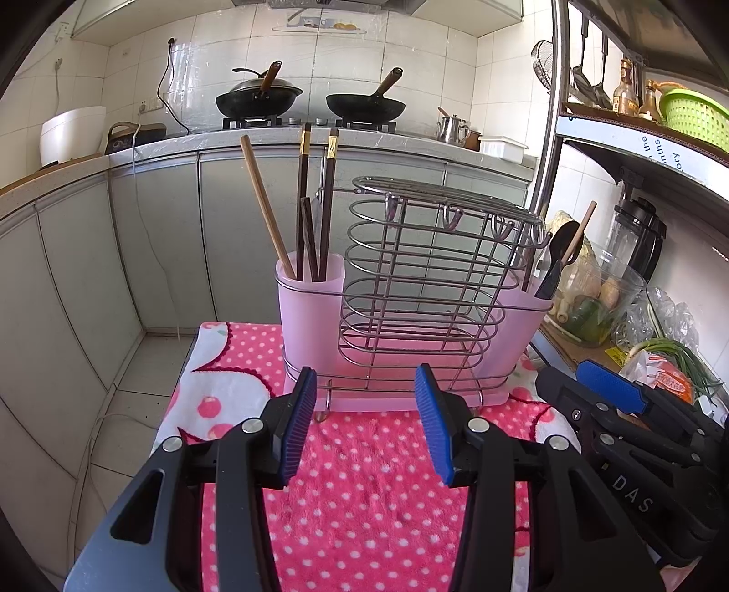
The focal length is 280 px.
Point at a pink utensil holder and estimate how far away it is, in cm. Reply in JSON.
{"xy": [310, 305], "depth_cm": 22.0}
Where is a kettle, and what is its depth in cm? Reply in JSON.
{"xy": [454, 130], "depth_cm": 96.5}
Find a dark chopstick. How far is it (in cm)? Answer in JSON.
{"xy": [310, 239], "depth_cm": 22.3}
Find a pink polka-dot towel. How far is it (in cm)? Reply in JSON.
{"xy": [365, 514], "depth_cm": 20.0}
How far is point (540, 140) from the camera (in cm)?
77.9
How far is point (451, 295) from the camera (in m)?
1.093
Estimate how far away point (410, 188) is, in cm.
19.2
